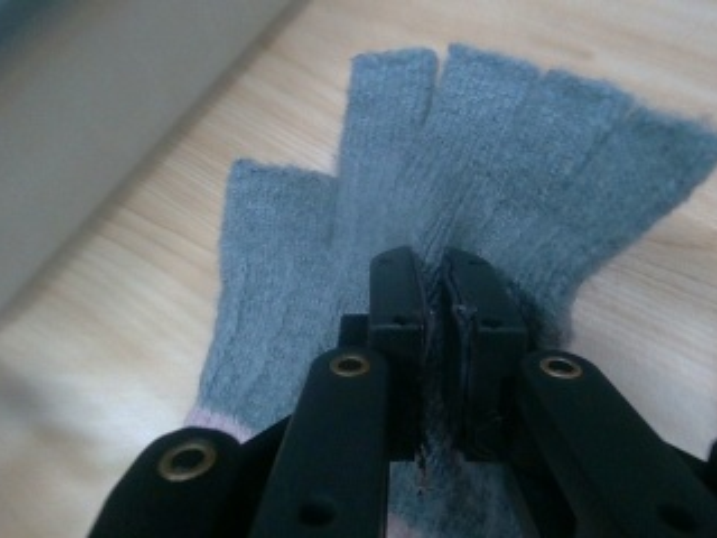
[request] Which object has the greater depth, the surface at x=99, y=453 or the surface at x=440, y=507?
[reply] the surface at x=99, y=453
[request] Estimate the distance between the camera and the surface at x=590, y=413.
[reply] 2.4 inches
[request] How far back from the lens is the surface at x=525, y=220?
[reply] 3.8 inches
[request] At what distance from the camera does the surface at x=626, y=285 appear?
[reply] 6.4 inches
